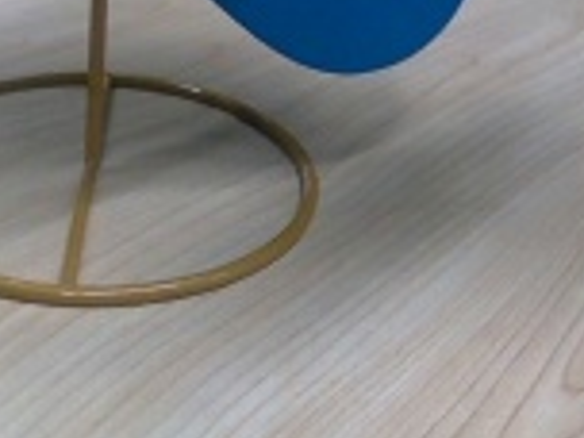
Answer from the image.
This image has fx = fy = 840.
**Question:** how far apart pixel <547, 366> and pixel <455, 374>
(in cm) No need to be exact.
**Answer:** 3 centimetres.

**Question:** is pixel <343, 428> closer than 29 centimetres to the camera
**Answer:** Yes.

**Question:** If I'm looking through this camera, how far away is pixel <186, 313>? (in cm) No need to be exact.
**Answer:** 24 centimetres.

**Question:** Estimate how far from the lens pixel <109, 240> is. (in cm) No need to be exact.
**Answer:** 26 centimetres.

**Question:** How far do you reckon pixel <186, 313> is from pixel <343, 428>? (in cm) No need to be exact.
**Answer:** 6 centimetres.

